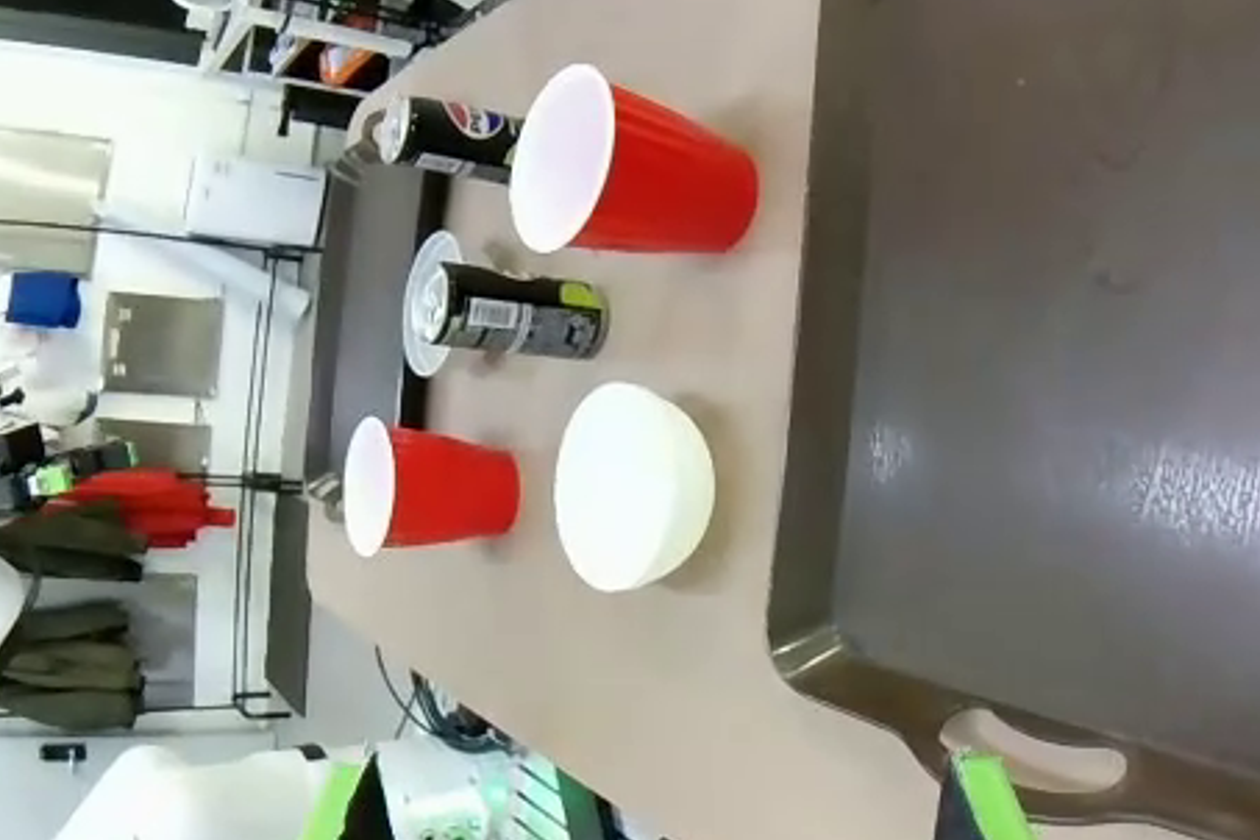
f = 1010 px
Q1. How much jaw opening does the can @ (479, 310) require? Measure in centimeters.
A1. It measures about 4.6 cm.

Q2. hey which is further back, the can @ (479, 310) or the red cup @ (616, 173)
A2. I'd go with the can.

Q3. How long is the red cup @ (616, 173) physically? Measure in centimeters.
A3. It measures roughly 12.6 cm.

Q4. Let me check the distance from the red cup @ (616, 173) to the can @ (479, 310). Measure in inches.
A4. Close to 6.1 in.

